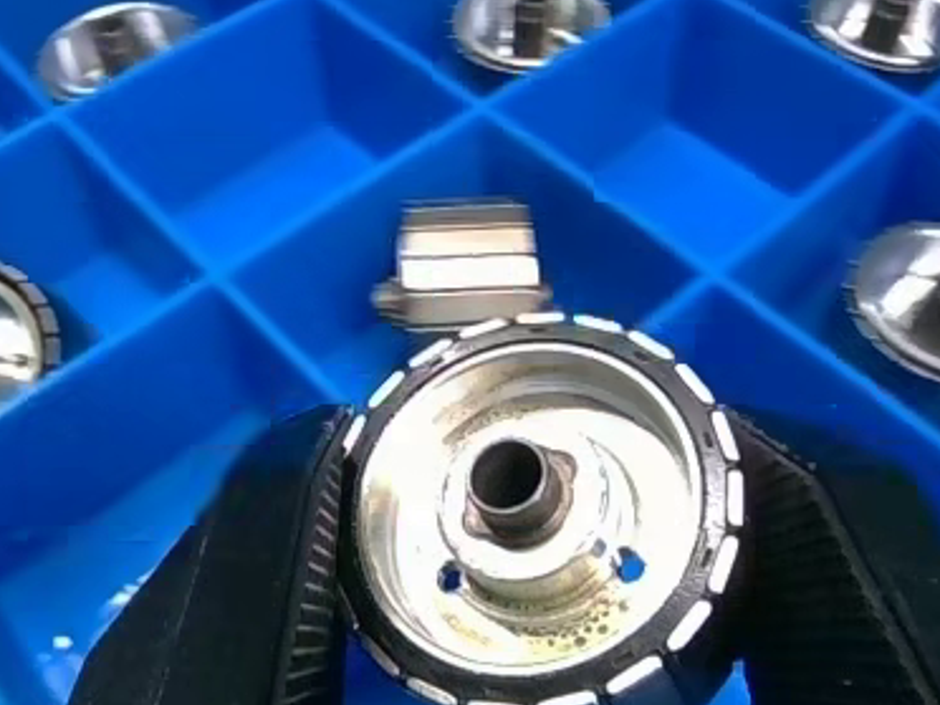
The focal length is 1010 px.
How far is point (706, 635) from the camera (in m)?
0.08
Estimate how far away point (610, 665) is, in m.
0.08
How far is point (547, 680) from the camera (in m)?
0.08
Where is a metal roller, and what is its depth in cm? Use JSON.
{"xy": [539, 524], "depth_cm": 8.2}
